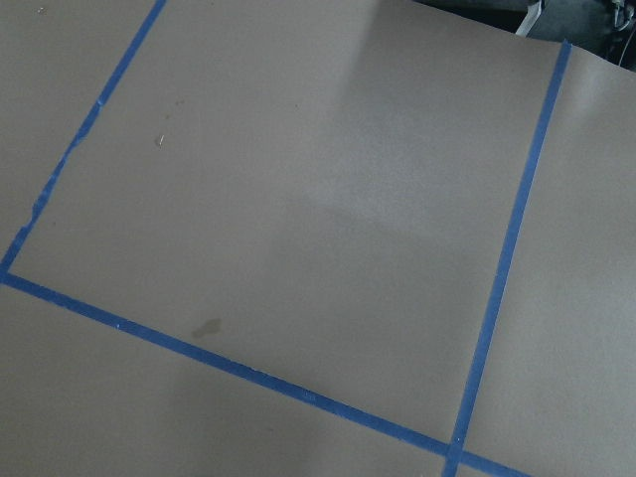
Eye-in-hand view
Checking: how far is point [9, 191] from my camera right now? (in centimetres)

40.9 cm

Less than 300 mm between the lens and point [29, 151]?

no

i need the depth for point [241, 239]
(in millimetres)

402 mm

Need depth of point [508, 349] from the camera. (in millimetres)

383 mm

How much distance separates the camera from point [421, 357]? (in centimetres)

37.9 cm

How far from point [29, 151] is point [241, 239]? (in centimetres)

21.5 cm

